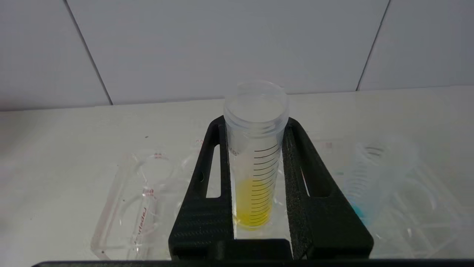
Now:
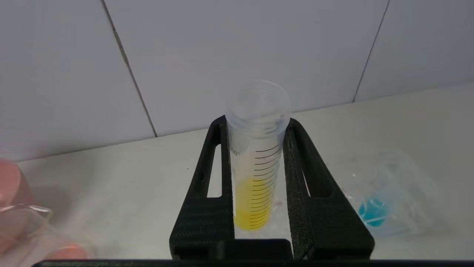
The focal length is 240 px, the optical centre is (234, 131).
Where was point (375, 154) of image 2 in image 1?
[378, 155]
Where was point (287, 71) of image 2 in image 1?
[276, 36]
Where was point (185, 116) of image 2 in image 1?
[148, 81]
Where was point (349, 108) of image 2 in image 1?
[355, 98]
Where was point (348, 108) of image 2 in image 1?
[354, 98]
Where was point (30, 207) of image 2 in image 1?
out of view
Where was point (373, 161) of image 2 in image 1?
[373, 163]
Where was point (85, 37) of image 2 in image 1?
out of view
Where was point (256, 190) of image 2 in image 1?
moved
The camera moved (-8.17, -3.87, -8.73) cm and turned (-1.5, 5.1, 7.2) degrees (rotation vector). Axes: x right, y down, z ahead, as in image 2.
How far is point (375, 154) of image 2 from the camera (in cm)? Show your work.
Match in image 1: (378, 155)
Lens distortion: small
Corrected for the turn = (378, 155) rotated by (1.5, -5.1, -7.2) degrees = (352, 132)
Parallax in x = 352 - 375 = -23 px
Pixels from centre = 352 - 234 = 118 px
Depth = (focal length · move right - pixels from centre · move ahead) / parallax = (240 · (-8.17) - 118 · (-8.73)) / (-23) = (-1960.8 - (-1030.14)) / (-23) = -930.66 / (-23) = 40.5 cm
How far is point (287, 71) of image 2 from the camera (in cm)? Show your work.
Match in image 1: (276, 36)
Lens distortion: small
Corrected for the turn = (276, 36) rotated by (1.5, -5.1, -7.2) degrees = (242, 26)
Parallax in x = 242 - 287 = -45 px
Pixels from centre = 242 - 234 = 8 px
Depth = (focal length · move right - pixels from centre · move ahead) / parallax = (240 · (-8.17) - 8 · (-8.73)) / (-45) = (-1960.8 - (-69.84)) / (-45) = -1890.96 / (-45) = 42.0 cm
